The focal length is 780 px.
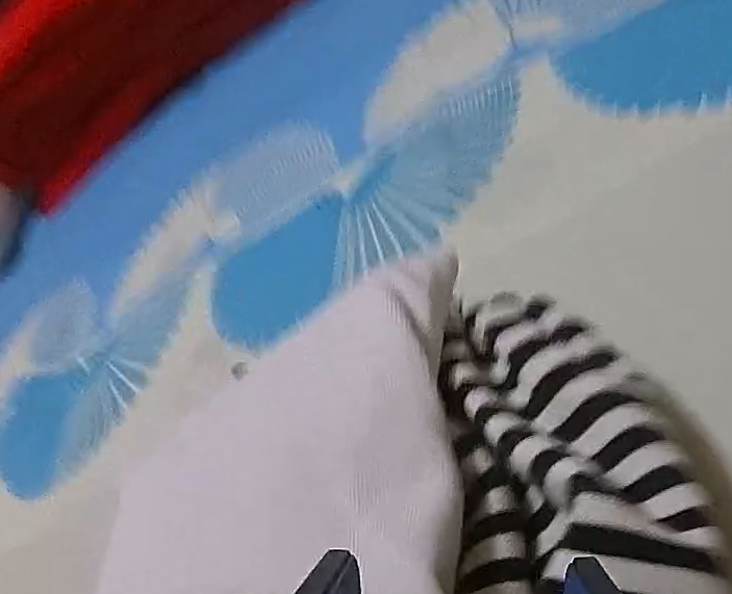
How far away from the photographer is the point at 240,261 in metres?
0.60

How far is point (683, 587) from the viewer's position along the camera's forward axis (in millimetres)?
168

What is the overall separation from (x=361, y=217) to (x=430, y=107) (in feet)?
0.35

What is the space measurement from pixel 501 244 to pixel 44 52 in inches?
30.07

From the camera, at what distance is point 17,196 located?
1.11m

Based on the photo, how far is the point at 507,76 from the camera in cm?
52.2

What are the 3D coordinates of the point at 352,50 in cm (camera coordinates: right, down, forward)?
(-1.7, -24.1, 73.0)

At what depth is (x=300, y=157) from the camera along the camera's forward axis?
64.9 centimetres

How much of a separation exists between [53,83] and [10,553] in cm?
63.8

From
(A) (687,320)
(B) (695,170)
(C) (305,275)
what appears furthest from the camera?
(C) (305,275)

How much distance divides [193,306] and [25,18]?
58.9cm

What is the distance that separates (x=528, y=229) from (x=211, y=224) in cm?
35.8

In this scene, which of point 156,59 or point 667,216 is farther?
point 156,59

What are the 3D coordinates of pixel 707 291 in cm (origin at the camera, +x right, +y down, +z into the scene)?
(14.4, -0.5, 30.7)

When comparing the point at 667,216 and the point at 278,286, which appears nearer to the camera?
the point at 667,216

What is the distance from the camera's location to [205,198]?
2.387 feet

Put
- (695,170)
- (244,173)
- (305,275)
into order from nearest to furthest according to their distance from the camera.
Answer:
(695,170), (305,275), (244,173)

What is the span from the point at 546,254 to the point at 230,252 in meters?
0.31

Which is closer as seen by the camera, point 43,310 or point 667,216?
point 667,216

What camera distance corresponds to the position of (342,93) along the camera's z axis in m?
0.68

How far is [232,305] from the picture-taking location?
0.57m

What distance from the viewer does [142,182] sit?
0.89 metres

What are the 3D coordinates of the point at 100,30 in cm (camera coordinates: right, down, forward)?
(-34.3, -34.3, 91.0)
